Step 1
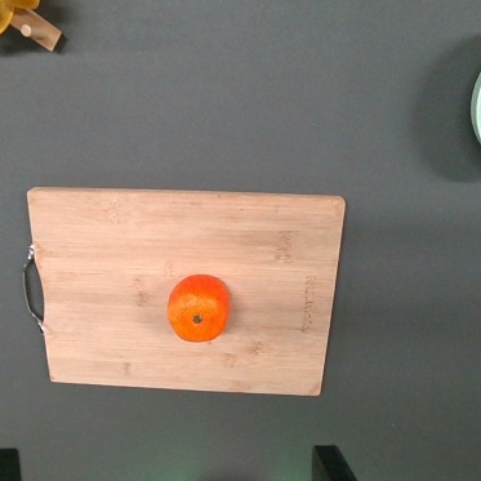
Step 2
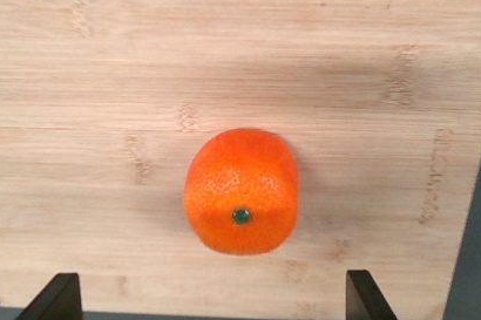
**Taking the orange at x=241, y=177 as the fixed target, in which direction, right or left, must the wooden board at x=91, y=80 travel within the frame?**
right

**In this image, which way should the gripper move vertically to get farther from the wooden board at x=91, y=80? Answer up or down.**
down

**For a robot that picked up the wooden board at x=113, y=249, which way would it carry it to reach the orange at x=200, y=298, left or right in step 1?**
right

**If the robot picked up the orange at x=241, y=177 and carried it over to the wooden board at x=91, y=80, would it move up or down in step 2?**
up

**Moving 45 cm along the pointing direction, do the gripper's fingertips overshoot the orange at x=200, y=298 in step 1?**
yes

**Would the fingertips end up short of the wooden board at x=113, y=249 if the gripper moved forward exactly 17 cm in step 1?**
yes

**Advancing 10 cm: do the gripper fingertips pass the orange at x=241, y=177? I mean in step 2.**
yes

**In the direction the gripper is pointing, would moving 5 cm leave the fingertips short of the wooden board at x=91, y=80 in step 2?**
yes

